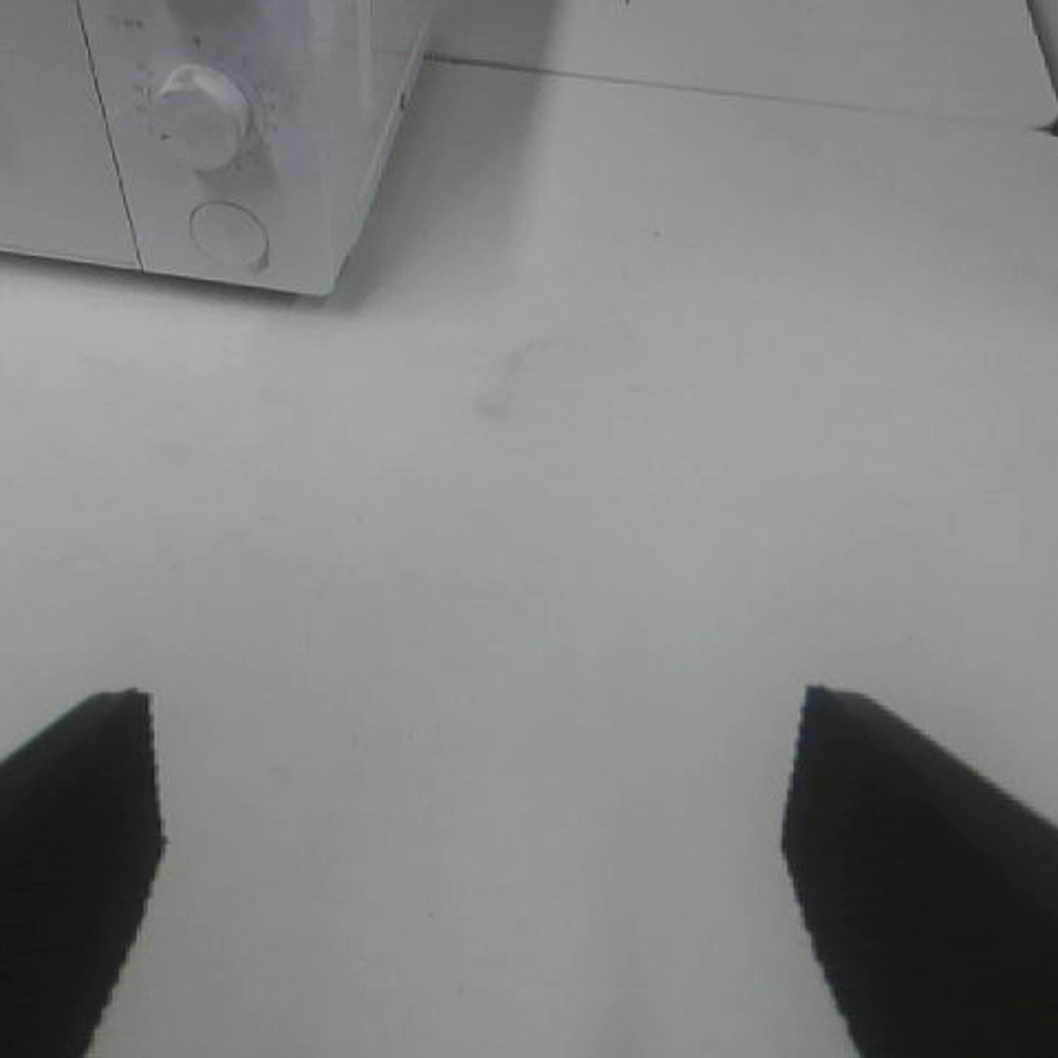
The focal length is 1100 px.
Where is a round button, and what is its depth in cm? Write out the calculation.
Pixel: (230, 232)
Endpoints: (192, 236), (267, 236)
Size in pixels = 267 - 192 = 75 px
Actual size ≈ 3.4 cm
Distance = focal length * actual size / size in pixels = 1100 * 3.4 / 75 = 49.9 cm
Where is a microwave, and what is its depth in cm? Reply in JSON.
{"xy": [170, 137], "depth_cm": 43.2}
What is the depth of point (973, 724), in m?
0.399
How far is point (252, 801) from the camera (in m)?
0.369
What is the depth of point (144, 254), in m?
0.502
